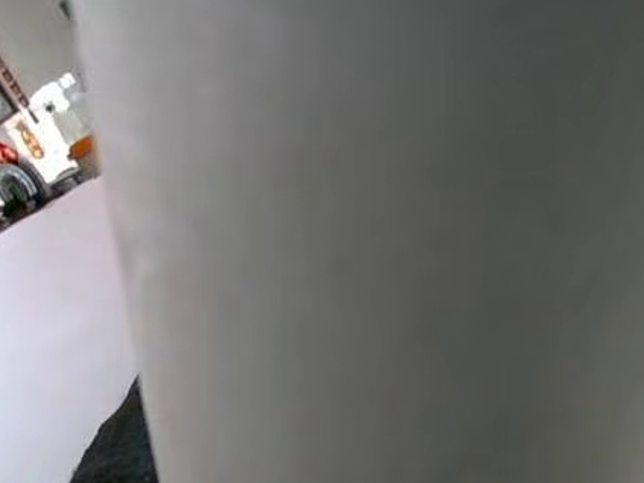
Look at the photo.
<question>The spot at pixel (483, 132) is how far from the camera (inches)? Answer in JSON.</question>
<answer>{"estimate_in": 1.7}</answer>
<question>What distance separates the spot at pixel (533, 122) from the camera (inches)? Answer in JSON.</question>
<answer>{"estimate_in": 1.6}</answer>
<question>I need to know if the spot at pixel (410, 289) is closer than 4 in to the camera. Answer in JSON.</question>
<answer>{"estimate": true}</answer>
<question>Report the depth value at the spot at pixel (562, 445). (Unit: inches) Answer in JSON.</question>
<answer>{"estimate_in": 2.0}</answer>
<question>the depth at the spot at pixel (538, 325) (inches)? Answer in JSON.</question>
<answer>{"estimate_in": 1.8}</answer>
